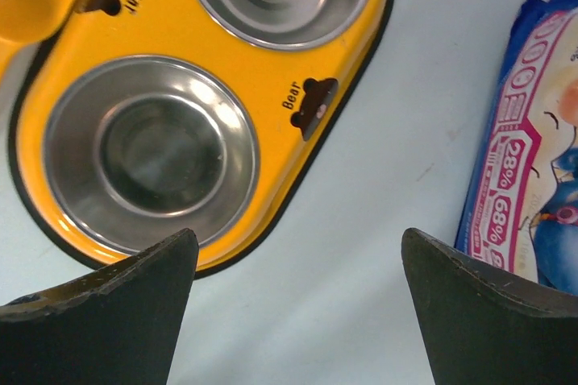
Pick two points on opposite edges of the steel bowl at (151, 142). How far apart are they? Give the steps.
Real span ~ 13.7 cm
Opposite edges: (44, 164), (256, 142)
Span in the image = sqrt((256 - 44)**2 + (164 - 142)**2) = 213 px
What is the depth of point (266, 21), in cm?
27.6
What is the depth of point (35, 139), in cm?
21.8
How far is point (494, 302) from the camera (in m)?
0.077
